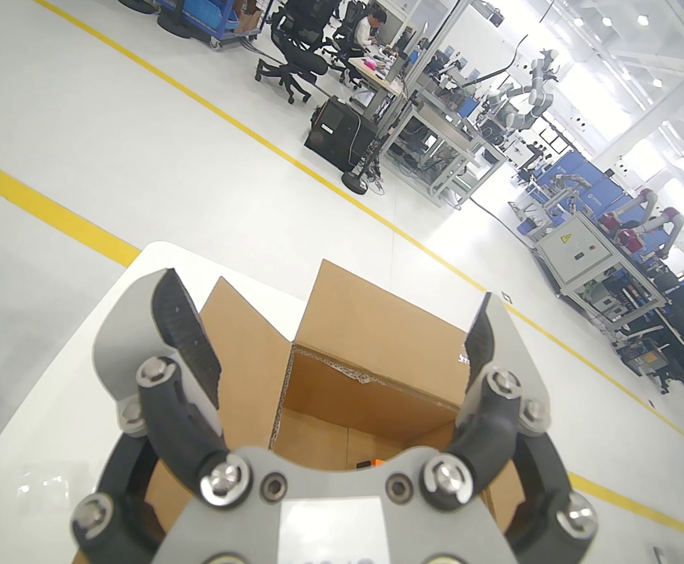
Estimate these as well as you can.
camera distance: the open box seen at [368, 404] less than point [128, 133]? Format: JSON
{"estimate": true}
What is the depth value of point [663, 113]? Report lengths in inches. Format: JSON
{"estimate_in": 200.2}
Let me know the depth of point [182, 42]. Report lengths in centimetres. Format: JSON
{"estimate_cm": 268.4}
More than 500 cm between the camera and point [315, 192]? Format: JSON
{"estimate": false}
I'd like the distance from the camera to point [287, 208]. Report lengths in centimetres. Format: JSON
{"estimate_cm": 200.0}
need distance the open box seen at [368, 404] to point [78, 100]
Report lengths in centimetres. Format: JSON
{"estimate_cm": 223.5}
